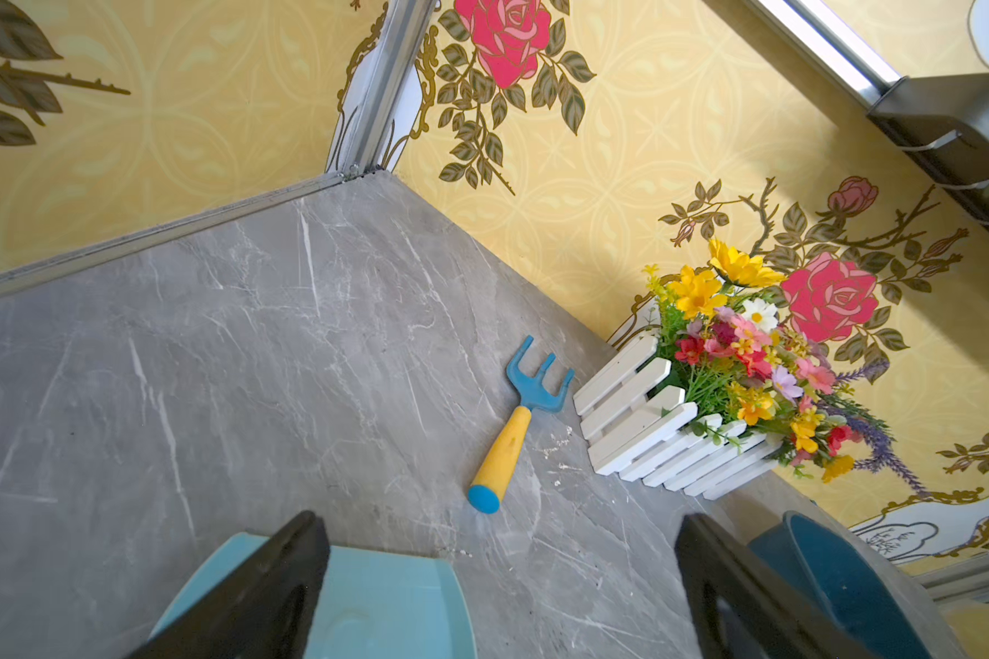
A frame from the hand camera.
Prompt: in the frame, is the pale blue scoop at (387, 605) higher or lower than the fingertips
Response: The pale blue scoop at (387, 605) is lower in the frame.

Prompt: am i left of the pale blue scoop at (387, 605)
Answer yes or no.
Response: no

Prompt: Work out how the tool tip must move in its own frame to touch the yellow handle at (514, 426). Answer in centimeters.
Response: Shift 1.6 cm to the right, 13.4 cm down and 19.0 cm forward.

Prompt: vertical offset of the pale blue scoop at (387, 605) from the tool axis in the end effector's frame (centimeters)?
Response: It's 13.5 cm down.

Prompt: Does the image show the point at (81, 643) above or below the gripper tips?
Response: The point at (81, 643) appears below the gripper tips in the image.

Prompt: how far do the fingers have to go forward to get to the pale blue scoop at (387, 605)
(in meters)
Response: Estimated 0.055 m.

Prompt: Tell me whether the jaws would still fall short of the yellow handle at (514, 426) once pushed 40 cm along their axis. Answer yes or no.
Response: no

